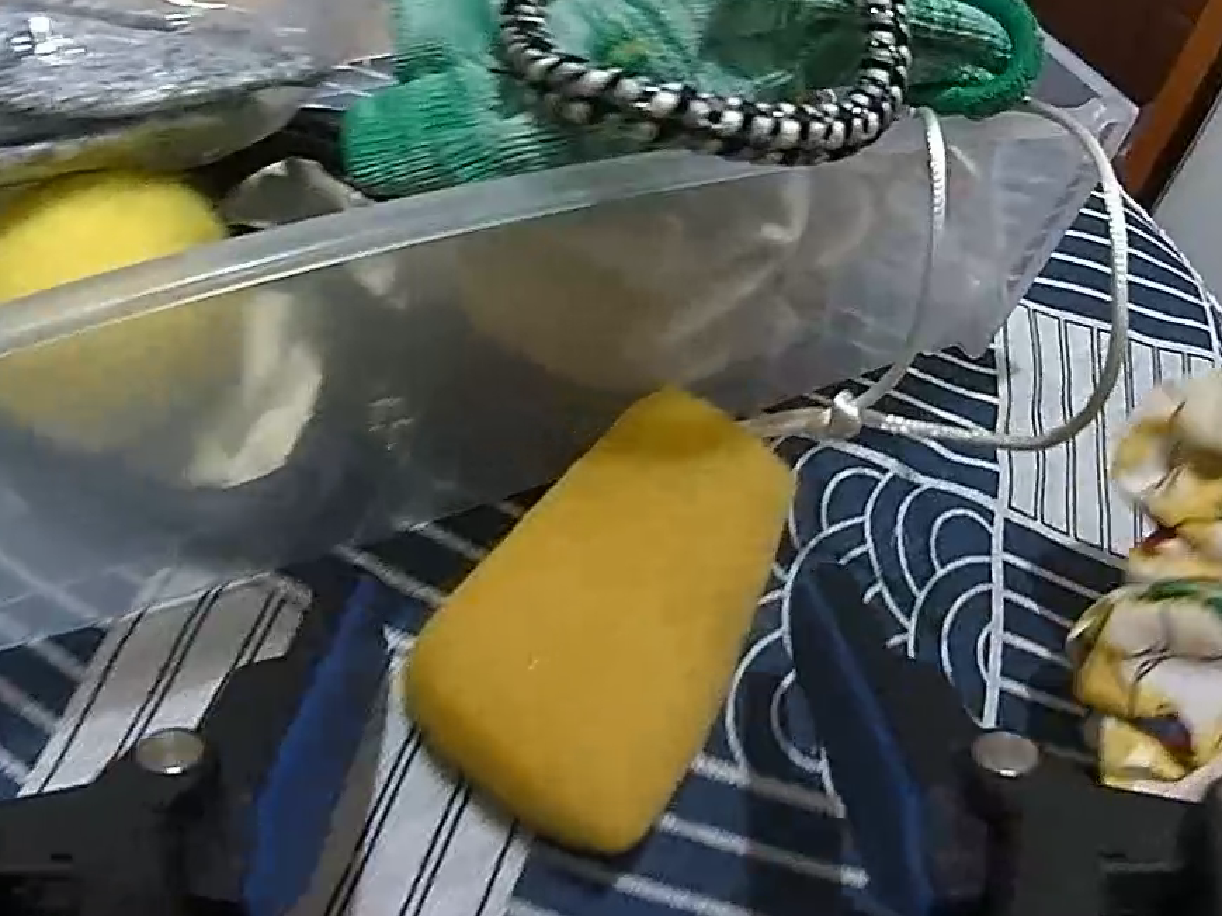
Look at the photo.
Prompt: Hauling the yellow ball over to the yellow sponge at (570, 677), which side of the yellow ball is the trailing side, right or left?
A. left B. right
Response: A.

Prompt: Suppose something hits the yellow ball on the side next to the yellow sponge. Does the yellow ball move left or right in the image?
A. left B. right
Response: A.

